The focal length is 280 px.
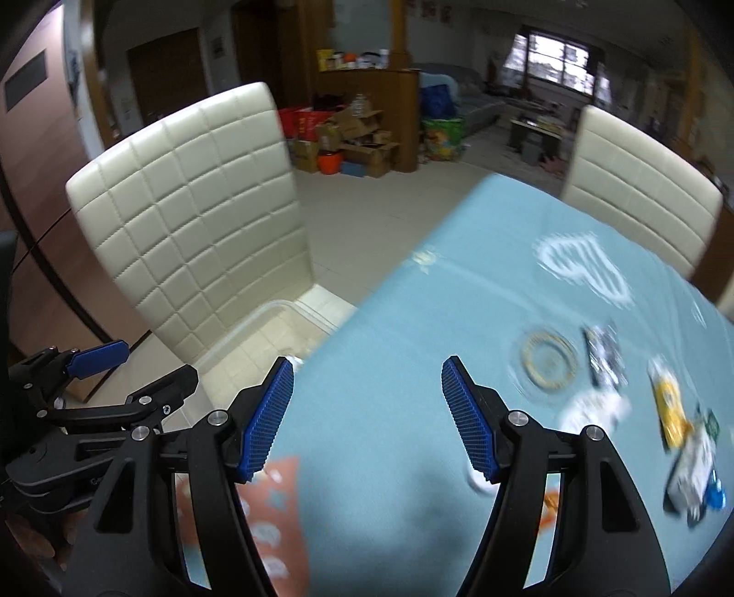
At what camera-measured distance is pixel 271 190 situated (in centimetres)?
48.8

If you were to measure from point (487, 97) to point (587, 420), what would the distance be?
5115mm

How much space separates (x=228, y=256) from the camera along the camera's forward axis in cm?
49.2

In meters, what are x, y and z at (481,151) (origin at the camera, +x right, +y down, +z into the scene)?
(1.226, -1.518, 2.549)

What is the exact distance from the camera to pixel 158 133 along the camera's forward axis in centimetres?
29.9

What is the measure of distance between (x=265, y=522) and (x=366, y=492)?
3.15 inches

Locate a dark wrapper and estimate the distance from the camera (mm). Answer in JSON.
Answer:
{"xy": [603, 356], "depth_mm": 207}

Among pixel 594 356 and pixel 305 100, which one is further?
pixel 305 100

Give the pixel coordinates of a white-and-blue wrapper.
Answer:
[695, 473]

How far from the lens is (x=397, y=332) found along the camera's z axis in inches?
10.11

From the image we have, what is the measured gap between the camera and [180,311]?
449 mm

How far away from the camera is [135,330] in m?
1.104

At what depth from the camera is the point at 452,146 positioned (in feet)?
7.255

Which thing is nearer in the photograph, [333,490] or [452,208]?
[333,490]

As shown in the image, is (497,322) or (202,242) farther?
(202,242)

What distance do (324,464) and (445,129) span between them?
2.577 m

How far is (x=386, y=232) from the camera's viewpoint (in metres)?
1.618

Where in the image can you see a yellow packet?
(668, 404)

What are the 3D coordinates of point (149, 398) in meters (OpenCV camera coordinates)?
(-0.102, 0.049, 0.097)

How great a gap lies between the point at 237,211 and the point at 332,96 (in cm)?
205.2

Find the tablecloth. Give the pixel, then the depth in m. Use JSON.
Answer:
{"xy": [413, 322], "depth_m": 0.263}
